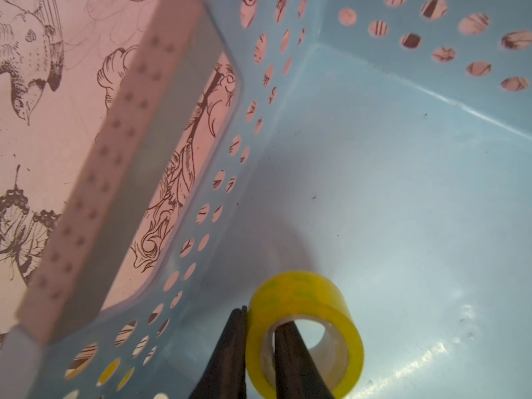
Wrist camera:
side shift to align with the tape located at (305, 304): Right 0.015m
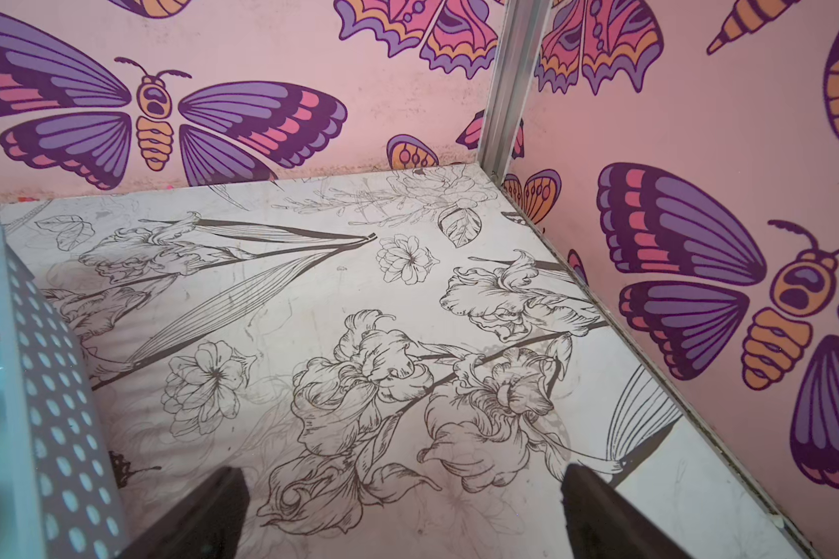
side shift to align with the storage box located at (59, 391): Left 0.154m
